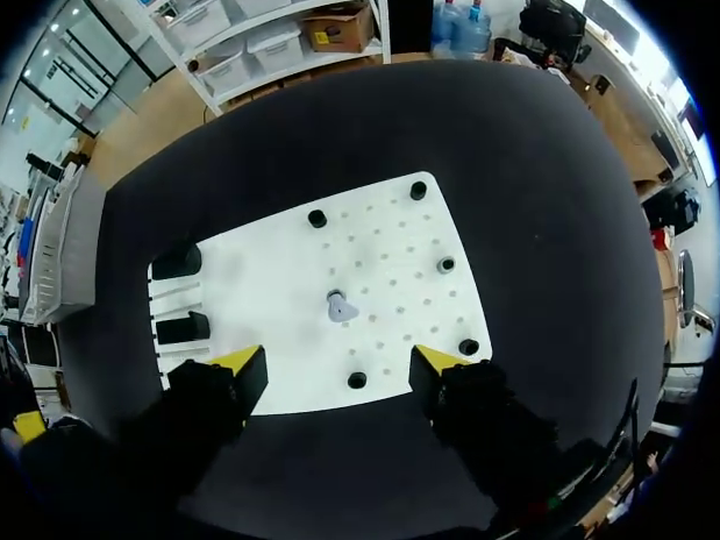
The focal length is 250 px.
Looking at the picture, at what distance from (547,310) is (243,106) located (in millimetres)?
391

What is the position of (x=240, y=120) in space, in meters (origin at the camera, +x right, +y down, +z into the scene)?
(-0.139, -0.177, 0.226)

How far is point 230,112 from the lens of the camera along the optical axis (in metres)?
0.232

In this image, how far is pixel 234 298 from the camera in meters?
0.179

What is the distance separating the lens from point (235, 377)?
71 millimetres

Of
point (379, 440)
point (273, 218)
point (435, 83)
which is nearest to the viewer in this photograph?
point (379, 440)

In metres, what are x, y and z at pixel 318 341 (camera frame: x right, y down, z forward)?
(-0.029, 0.051, 0.168)

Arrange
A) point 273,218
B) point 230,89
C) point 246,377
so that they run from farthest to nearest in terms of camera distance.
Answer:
point 230,89, point 273,218, point 246,377

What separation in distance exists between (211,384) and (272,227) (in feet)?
0.484

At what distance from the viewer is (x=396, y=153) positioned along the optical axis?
197mm

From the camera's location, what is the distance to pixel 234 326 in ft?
0.572

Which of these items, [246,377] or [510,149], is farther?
[510,149]

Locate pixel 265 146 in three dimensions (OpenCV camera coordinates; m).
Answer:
(-0.094, -0.125, 0.212)

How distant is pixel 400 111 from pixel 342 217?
0.132 meters

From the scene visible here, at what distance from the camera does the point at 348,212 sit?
0.604ft

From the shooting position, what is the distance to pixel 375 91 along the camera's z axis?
0.214 meters

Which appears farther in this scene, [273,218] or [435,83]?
[435,83]

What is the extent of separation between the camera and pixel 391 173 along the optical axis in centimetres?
19.3

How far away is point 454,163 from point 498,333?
0.478ft

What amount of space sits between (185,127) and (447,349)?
203.5cm

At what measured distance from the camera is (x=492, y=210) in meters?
0.180

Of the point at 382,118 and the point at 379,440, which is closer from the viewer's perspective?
the point at 379,440

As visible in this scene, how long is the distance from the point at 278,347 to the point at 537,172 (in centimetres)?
28.3
